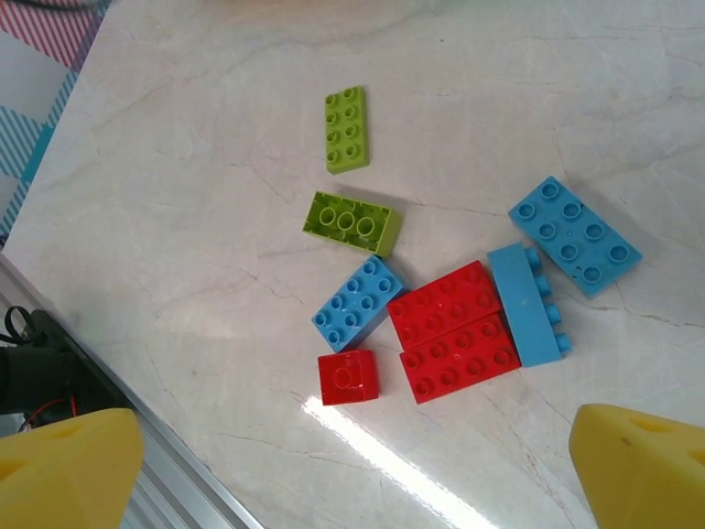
Input: To swap the lime green lego at (368, 226) and the blue brick at (586, 248), which way should someone at the camera slide the blue brick at (586, 248), right or left?
Output: Left
Input: If you swept your gaze across the photo from one side edge to the other, which edge, left or right, should you start from to reach the blue brick at (586, 248) as late as possible?
Output: Left
